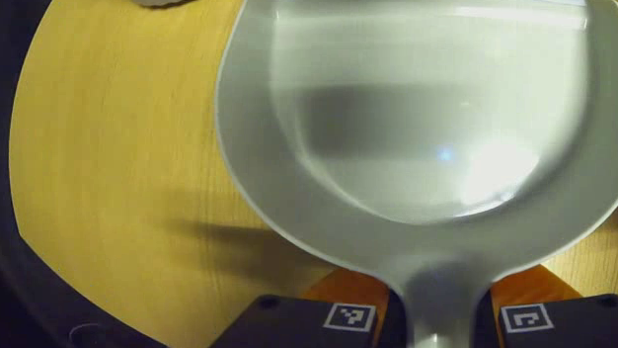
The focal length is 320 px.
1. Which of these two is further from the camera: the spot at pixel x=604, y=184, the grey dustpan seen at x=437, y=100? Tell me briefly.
My answer is the grey dustpan seen at x=437, y=100.
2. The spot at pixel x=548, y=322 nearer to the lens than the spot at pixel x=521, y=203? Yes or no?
yes
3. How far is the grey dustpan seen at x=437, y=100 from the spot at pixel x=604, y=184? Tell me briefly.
Looks like 93 millimetres.
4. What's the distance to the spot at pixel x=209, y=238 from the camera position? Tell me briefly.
193 millimetres, roughly.
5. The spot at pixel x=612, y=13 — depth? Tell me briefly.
That's 82 millimetres.
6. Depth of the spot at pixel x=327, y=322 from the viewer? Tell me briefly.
It's 82 millimetres away.
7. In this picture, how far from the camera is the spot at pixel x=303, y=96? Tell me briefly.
164 millimetres.
